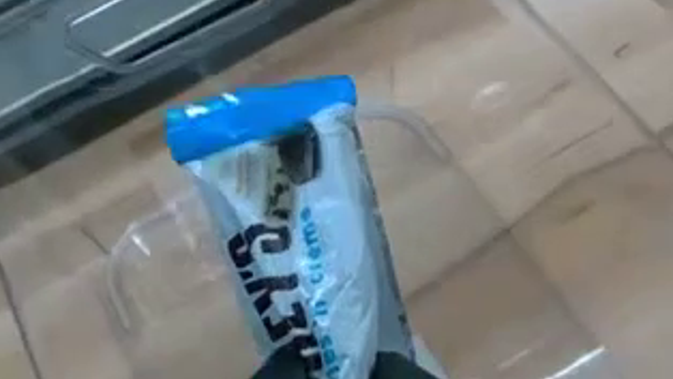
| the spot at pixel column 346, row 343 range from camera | 10 cm |
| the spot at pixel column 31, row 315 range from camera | 25 cm |
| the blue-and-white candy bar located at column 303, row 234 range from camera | 11 cm |
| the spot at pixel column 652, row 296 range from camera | 25 cm |
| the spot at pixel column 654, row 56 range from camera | 30 cm |
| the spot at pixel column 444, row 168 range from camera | 28 cm |
